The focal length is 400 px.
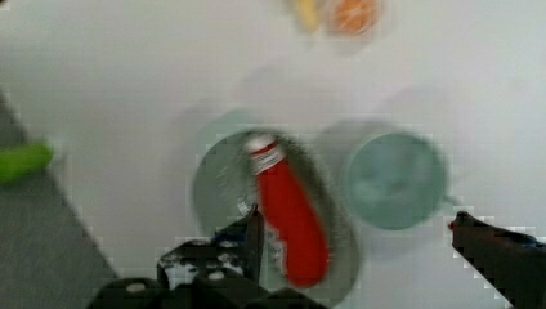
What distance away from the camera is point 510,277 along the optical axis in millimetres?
130

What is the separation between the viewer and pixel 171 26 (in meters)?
0.538

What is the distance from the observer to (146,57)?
53.8 centimetres

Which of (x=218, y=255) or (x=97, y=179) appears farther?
(x=97, y=179)

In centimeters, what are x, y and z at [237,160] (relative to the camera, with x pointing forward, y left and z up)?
(51.9, 5.3, -1.2)

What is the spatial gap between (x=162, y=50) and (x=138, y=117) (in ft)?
0.316

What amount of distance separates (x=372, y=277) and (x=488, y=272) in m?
0.405

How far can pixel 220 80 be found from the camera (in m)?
0.536

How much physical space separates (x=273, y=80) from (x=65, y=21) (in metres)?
0.293

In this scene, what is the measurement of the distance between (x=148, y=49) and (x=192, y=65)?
0.206ft

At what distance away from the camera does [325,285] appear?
0.496 meters

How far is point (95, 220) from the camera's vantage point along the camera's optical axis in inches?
21.12

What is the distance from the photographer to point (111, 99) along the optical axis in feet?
1.756

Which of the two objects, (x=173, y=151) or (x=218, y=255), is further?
(x=173, y=151)

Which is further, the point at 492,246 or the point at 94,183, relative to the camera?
the point at 94,183

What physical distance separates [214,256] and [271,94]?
1.422 feet

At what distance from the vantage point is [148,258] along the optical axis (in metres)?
0.530

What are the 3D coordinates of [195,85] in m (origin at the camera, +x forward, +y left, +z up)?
(0.537, 0.112, 0.089)

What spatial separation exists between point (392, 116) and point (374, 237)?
0.161m

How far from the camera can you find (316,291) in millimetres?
494

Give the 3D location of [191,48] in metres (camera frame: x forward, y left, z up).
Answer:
(0.537, 0.117, 0.139)
